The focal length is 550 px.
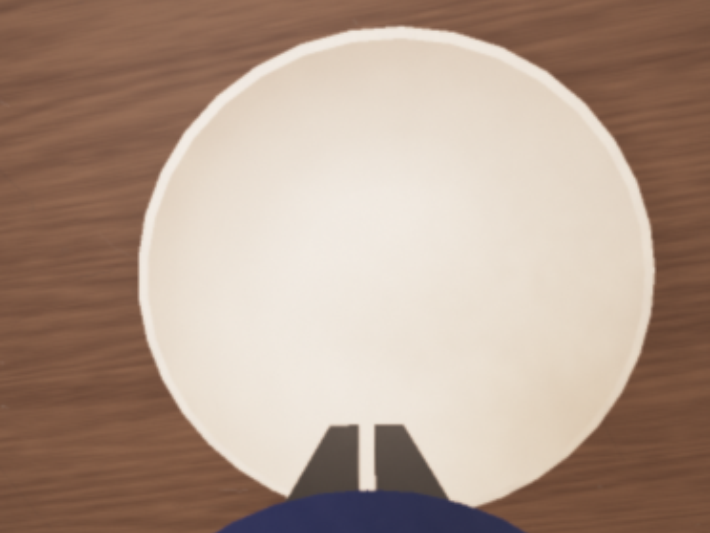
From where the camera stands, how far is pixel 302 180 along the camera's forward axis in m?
0.212

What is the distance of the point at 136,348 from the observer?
24.2cm

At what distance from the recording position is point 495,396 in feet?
0.732

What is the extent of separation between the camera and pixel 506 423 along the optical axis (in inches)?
8.58

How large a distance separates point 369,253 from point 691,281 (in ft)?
0.431

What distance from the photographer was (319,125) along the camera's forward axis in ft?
0.652

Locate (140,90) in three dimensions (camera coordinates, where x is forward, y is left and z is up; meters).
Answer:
(0.214, 0.081, 0.066)

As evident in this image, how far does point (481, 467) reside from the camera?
0.214 m

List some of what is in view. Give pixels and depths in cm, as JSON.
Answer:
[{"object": "bowl", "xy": [397, 262], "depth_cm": 22.2}]

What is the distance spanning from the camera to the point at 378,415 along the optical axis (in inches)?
9.13

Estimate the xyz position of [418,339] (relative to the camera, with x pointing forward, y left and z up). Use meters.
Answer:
(0.230, -0.027, -0.031)

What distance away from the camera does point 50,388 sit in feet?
0.817
